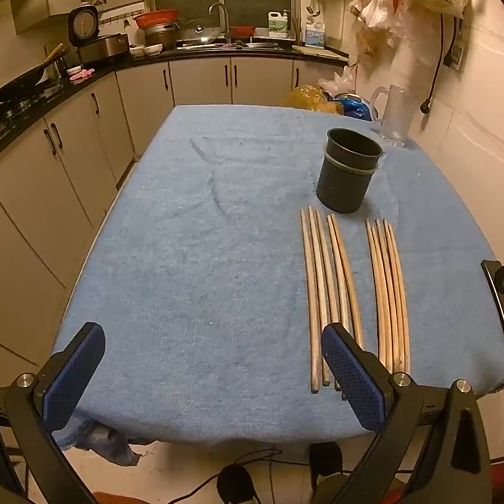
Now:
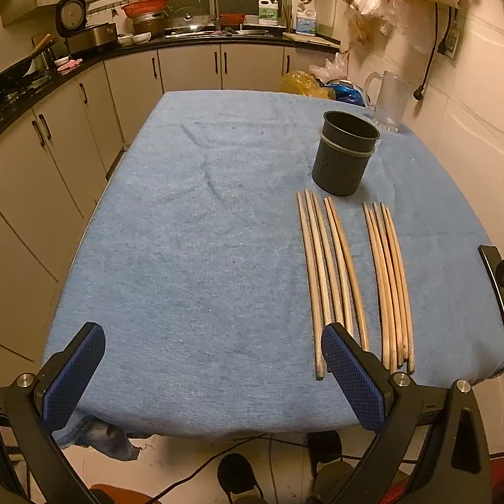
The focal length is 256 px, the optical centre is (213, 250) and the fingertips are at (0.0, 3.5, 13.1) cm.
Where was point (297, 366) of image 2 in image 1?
[293, 379]
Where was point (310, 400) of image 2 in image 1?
[305, 413]
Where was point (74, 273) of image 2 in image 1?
[82, 283]
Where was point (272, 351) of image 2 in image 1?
[270, 365]
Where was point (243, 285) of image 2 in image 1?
[244, 300]
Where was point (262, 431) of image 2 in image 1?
[259, 444]
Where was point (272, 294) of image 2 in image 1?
[272, 309]
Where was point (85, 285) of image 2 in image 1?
[92, 295]
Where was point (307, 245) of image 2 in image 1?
[308, 261]
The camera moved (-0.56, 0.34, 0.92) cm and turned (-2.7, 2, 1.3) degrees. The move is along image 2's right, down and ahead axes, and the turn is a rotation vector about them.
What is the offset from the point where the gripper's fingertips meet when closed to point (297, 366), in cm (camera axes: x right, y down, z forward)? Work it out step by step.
Same point in image 1: (293, 379)
Lens distortion: too large to triangulate
Depth ≈ 19.2 cm
Right of the camera ≈ 7.1 cm
Down from the camera ≈ 9.8 cm
From the fingertips = (right, down, depth) − fingertips = (7.1, 9.8, 19.2) − (0.0, 3.5, 13.1) = (7.1, 6.3, 6.1) cm
Between the fingers? no
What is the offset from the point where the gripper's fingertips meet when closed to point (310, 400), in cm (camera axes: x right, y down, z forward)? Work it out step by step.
Same point in image 1: (305, 413)
Lens distortion: too large to triangulate
Depth ≈ 17.3 cm
Right of the camera ≈ 7.9 cm
Down from the camera ≈ 12.4 cm
From the fingertips = (right, down, depth) − fingertips = (7.9, 12.4, 17.3) − (0.0, 3.5, 13.1) = (7.9, 8.9, 4.2) cm
Between the fingers? no
